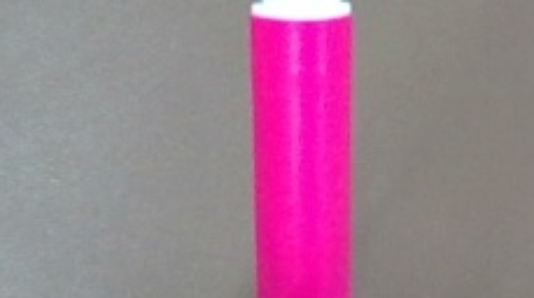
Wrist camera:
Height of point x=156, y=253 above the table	0.0 centimeters
